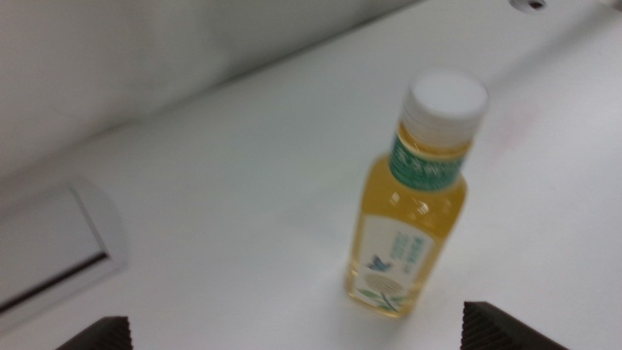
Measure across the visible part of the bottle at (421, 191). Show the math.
Real span ≈ 5.0 cm
Edges: (369, 175), (462, 205)
Apparent span = √((462 - 369)² + (205 - 175)²) = 98 px
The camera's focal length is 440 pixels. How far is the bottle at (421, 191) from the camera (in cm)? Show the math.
Distance from the camera = focal length · real span / apparent span = 440 · 5.0 / 98 = 22.4 cm
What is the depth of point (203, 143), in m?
0.432
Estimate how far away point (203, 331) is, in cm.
32.8
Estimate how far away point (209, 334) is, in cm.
32.7
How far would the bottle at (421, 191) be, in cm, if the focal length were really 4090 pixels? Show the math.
Distance from the camera = focal length · real span / apparent span = 4090 · 5.0 / 98 = 208.7 cm
